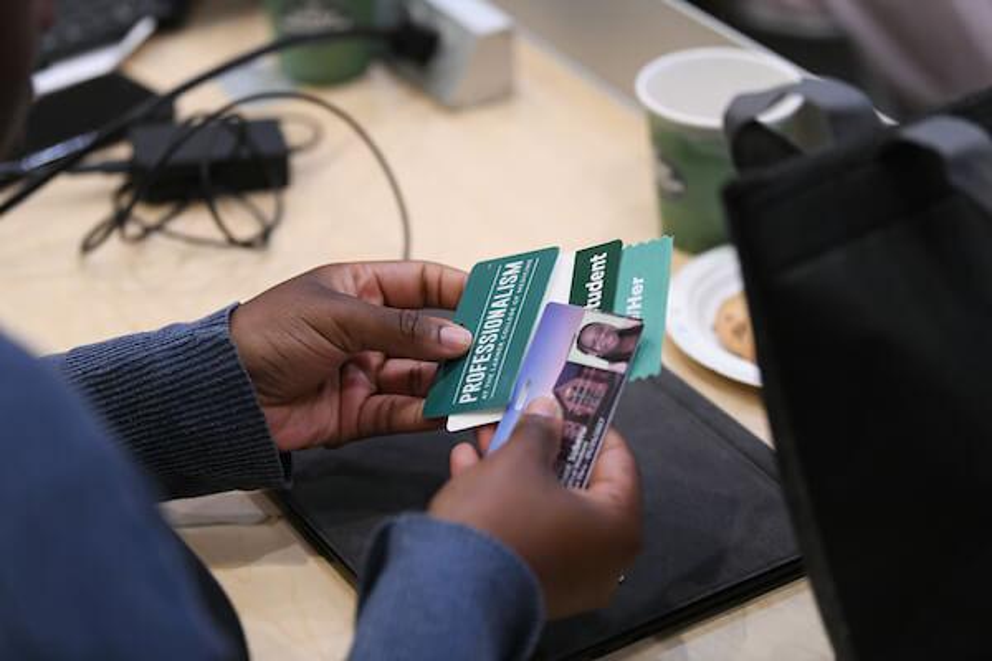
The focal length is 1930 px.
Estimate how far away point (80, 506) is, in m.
0.71
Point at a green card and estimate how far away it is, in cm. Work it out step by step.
Position in the image: (493, 332)
Edge pixels: (453, 413), (533, 252)
Size in pixels = √((533 - 453)² + (413 - 252)²) = 180 px
True size ≈ 9.0 cm
Distance from the camera = focal length × true size / size in pixels = 1930 × 9.0 / 180 = 96.5 cm
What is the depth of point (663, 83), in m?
1.19
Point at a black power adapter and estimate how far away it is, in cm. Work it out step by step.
Position in the image: (207, 159)
Edge pixels: (128, 164), (288, 154)
Size in pixels = √((288 - 128)² + (164 - 154)²) = 160 px
True size ≈ 10.3 cm
Distance from the camera = focal length × true size / size in pixels = 1930 × 10.3 / 160 = 124.2 cm
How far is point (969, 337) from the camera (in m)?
0.80
